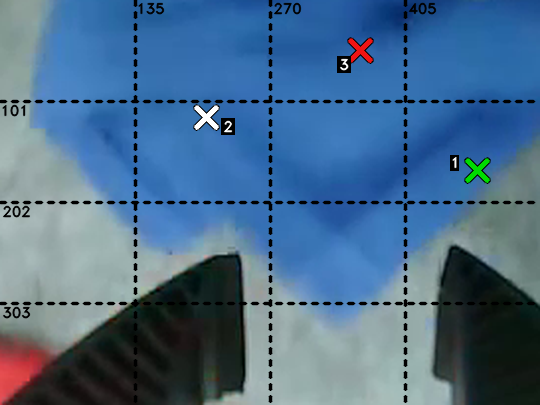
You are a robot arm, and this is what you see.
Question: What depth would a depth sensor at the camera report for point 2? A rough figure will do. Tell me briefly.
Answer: Point 2 sits about 21 centimeters away.

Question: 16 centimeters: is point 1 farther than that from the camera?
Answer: yes

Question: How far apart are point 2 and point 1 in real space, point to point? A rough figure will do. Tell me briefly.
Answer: roughly 7 centimeters

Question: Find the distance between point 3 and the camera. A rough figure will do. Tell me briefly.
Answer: 20 centimeters.

